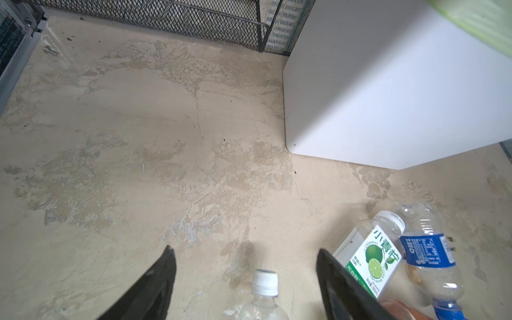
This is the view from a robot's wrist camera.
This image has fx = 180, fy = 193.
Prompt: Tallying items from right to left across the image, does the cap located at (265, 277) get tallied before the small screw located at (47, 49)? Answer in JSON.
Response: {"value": "yes"}

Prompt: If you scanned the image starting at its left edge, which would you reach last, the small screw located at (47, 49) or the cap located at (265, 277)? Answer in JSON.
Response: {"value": "the cap"}

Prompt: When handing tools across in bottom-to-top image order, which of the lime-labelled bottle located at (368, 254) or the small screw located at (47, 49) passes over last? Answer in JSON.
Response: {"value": "the small screw"}

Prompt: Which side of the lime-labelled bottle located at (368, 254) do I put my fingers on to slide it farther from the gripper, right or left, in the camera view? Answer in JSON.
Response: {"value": "left"}

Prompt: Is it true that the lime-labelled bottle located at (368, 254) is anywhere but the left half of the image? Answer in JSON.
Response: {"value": "yes"}

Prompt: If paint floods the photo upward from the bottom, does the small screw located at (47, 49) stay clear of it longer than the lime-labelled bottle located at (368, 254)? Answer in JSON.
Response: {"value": "yes"}

